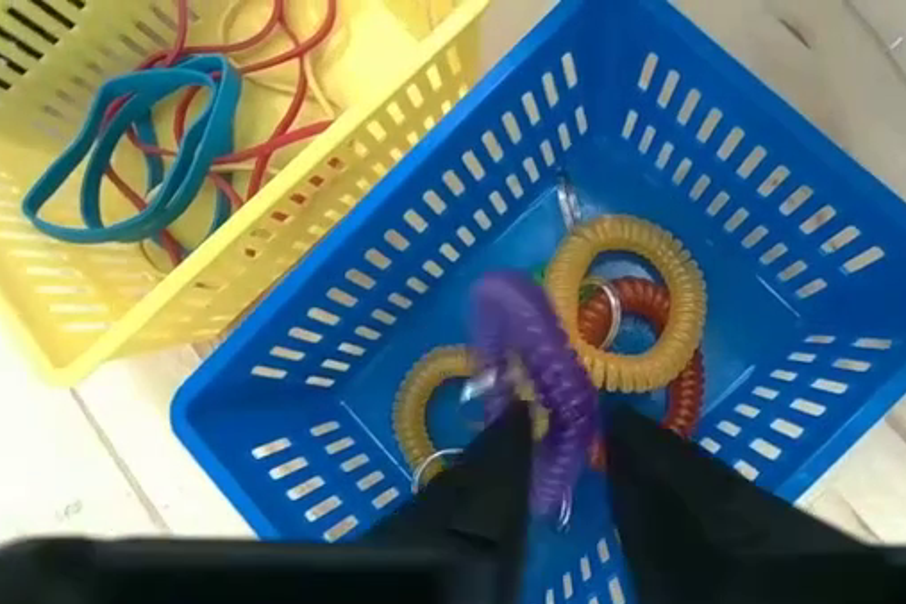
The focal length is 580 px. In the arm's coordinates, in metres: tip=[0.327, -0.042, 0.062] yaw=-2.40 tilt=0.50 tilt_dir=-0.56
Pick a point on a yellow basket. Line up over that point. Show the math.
Yellow basket: pixel (93, 310)
Where the gripper would land: (573, 420)
Gap right in the picture ~ -0.140 m
Gap up in the picture ~ 0.029 m
Picture right, in the arm's axes = (cos(yaw), sin(yaw)) = (cos(-2.40), sin(-2.40)) = (-0.737, -0.675)
Picture up, in the arm's axes = (-sin(yaw), cos(yaw)) = (0.675, -0.737)
Move = gap right * picture right + gap up * picture up = -0.140 * (-0.737, -0.675) + 0.029 * (0.675, -0.737) = (0.123, 0.073) m
New position = tip + move = (0.327, -0.042) + (0.123, 0.073) = (0.450, 0.031) m
Distance to move = sqrt(0.123**2 + 0.073**2) = 0.143 m
Lined up already (within 0.02 m)? 0.143 >= 0.02, so no
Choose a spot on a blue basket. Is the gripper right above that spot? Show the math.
Blue basket: pixel (617, 104)
Where the gripper would land: (573, 420)
Gap right in the picture ~ 0.012 m
Gap up in the picture ~ 0.087 m
Picture right, in the arm's axes = (cos(yaw), sin(yaw)) = (cos(-2.40), sin(-2.40)) = (-0.737, -0.675)
Picture up, in the arm's axes = (-sin(yaw), cos(yaw)) = (0.675, -0.737)
Move = gap right * picture right + gap up * picture up = 0.012 * (-0.737, -0.675) + 0.087 * (0.675, -0.737) = (0.050, -0.072) m
New position = tip + move = (0.327, -0.042) + (0.050, -0.072) = (0.377, -0.114) m
Distance to move = sqrt(0.050**2 + (-0.072)**2) = 0.088 m
Lined up (within 0.02 m)? 0.088 >= 0.02, so no
